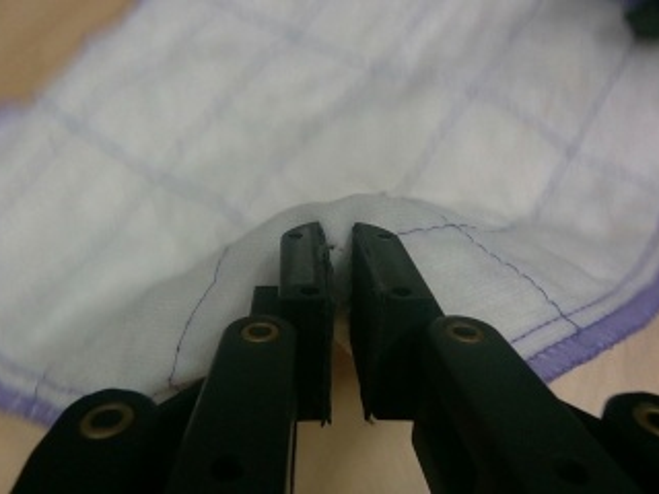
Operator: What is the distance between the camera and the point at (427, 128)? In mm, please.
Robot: 185 mm
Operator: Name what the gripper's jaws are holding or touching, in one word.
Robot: cloth
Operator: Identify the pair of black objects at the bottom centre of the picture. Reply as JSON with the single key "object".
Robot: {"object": "gripper fingers"}
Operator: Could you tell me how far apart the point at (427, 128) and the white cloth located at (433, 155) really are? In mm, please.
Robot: 13 mm
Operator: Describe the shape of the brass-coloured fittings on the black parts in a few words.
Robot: small round rings
